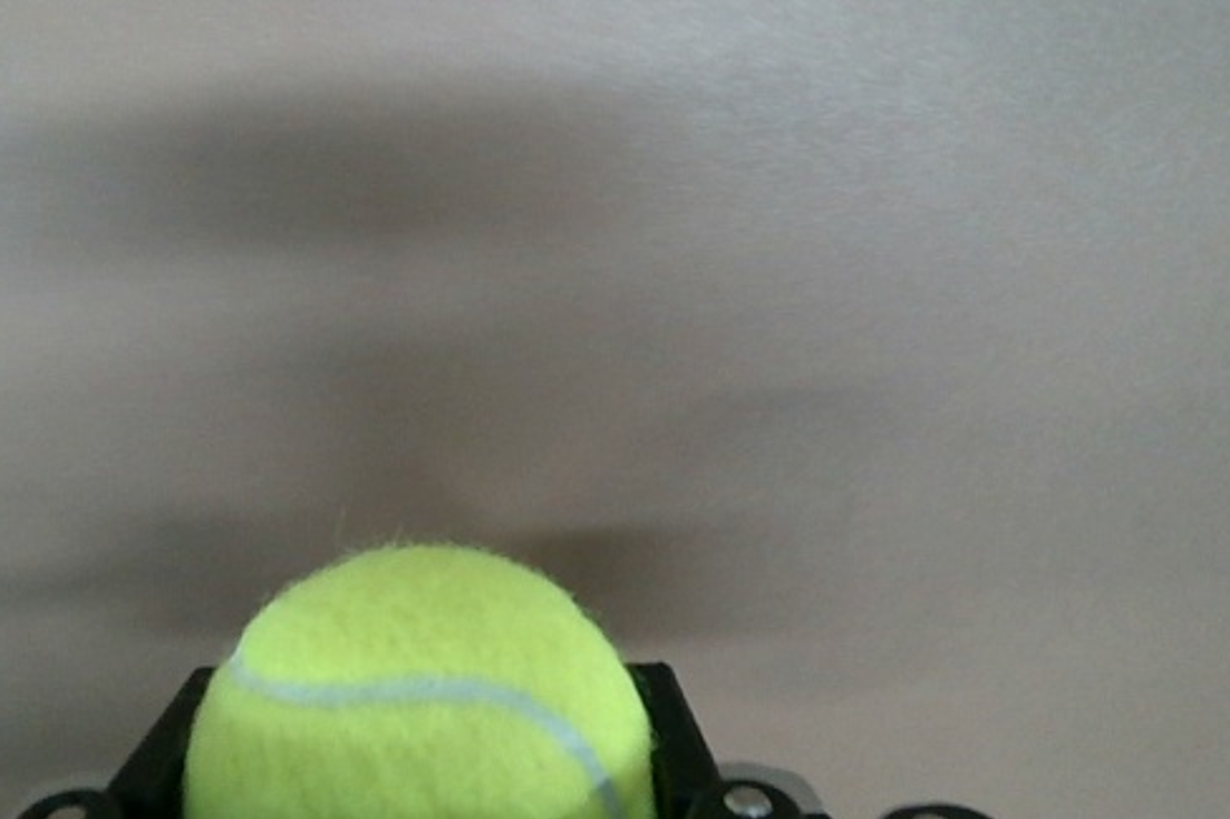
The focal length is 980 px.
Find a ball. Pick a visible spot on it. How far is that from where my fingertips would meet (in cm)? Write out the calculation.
Where the fingertips would meet: at (433, 704), depth ≈ 16.4 cm
Ball: at (417, 774), depth ≈ 10.7 cm
Ahead = object depth - fingertip depth = 10.7 - 16.4 = -5.7 cm
Right of the fingertips ≈ 0.2 cm
Down from the fingertips ≈ -1.3 cm
Distance = √(ahead² + right² + down²) = √((-5.7)² + 0.2² + (-1.3)²) = 5.8 cm
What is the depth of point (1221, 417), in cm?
19.5
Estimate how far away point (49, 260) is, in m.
0.20
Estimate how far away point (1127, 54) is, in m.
0.18
